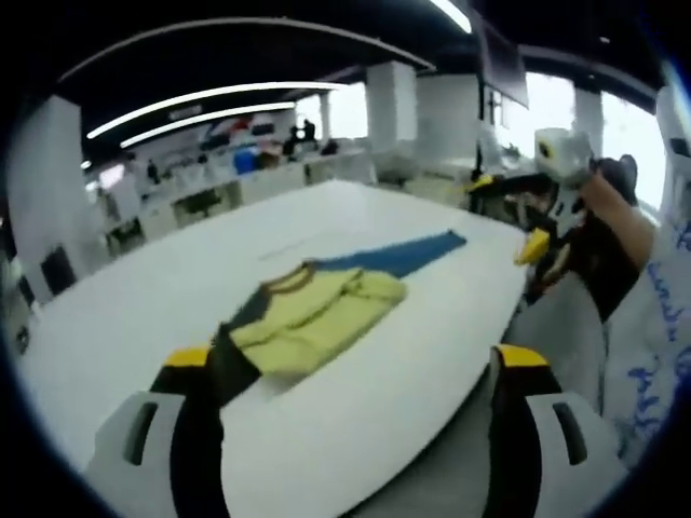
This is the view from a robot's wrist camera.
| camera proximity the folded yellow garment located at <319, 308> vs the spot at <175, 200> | The folded yellow garment located at <319, 308> |
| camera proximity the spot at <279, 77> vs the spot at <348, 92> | The spot at <279, 77> |
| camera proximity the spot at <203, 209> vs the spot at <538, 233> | The spot at <538, 233> |
